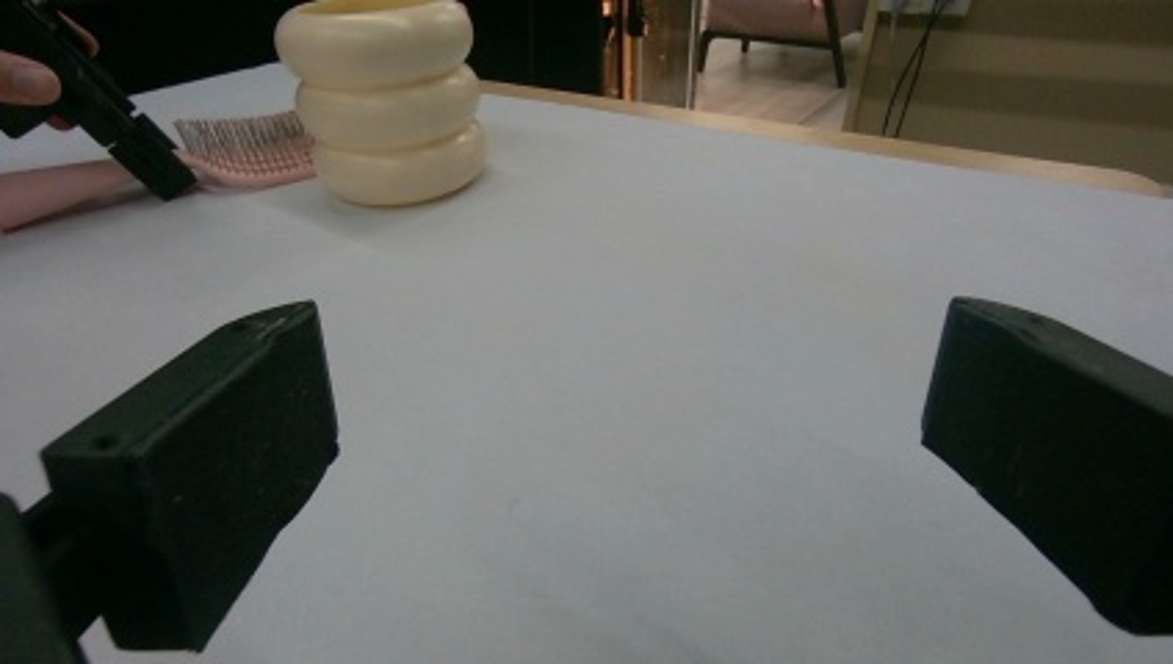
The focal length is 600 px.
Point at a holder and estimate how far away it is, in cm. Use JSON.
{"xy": [380, 106], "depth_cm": 30.5}
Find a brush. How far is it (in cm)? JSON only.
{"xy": [250, 148], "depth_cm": 38.9}
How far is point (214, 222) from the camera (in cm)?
33.9
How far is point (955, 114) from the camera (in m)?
1.282
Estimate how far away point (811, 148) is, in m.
0.397
